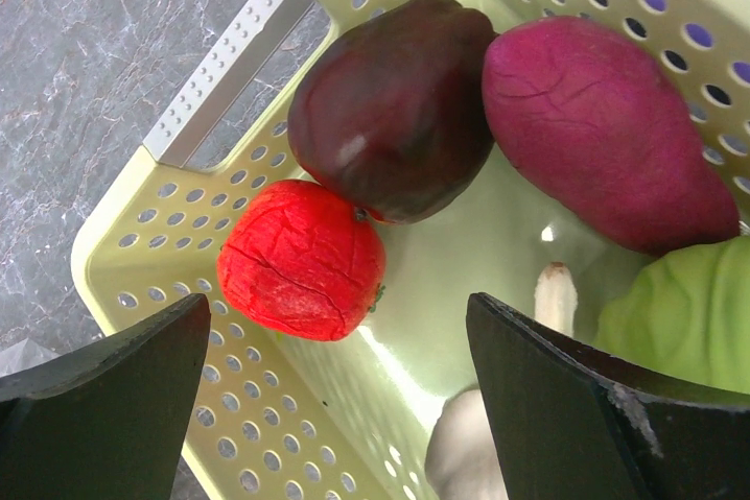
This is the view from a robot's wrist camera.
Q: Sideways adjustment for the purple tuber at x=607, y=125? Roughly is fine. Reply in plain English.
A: Maybe 3 inches right.
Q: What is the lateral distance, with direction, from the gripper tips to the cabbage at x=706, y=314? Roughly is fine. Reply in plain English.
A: Maybe 4 inches right.
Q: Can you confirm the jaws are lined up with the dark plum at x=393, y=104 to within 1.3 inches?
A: No.
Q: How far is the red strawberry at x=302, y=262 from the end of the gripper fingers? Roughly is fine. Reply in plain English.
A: Something like 1 inch.
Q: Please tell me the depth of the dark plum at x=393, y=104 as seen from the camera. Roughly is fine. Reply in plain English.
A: Estimated at 5 inches.
